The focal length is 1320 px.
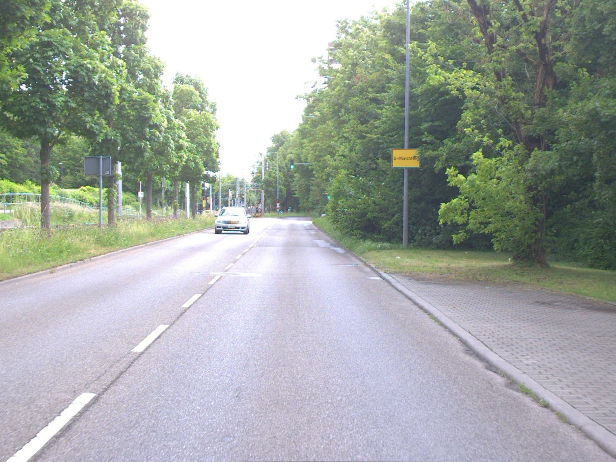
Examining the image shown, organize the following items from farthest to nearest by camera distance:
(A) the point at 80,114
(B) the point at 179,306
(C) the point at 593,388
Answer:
(A) the point at 80,114
(B) the point at 179,306
(C) the point at 593,388

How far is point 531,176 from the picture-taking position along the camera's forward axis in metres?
27.7

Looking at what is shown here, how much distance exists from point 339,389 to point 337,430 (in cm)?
201

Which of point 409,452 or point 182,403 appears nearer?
point 409,452

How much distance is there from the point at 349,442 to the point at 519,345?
6430 mm

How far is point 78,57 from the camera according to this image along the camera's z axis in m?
35.7

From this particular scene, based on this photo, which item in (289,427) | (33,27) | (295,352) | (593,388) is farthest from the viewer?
(33,27)

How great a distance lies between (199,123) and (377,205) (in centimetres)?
3369

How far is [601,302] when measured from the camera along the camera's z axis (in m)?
21.1

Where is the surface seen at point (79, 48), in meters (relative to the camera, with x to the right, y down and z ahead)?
(-6.18, -4.90, 35.64)

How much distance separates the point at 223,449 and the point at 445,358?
565 cm

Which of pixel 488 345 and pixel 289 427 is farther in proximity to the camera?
pixel 488 345

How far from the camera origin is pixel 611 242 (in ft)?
104

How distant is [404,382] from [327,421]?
2332 mm

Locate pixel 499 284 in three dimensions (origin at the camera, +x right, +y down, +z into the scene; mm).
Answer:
(3654, 1011, 25205)

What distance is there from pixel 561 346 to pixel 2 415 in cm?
727

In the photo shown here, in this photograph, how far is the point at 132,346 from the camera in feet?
46.9

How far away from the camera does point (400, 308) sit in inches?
798

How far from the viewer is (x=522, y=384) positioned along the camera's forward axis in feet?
38.8

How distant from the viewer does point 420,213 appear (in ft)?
143

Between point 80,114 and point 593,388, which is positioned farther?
point 80,114

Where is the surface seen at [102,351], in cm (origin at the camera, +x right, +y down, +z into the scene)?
(-214, 125, 1374)

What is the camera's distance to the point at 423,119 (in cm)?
4215
